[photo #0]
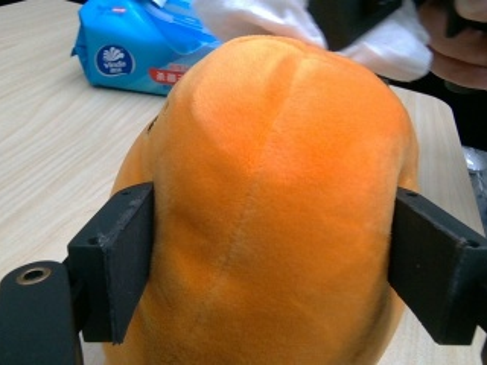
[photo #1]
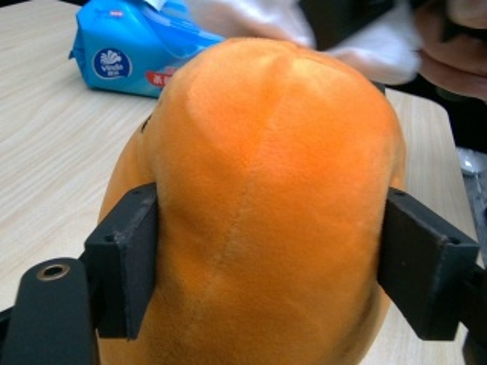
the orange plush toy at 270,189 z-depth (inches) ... 2.7
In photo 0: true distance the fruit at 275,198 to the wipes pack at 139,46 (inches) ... 10.4
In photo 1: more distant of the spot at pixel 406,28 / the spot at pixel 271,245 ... spot at pixel 406,28
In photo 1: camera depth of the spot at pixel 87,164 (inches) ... 9.4
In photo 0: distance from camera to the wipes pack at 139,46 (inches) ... 11.1
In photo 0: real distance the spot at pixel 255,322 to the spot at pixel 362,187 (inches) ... 1.4
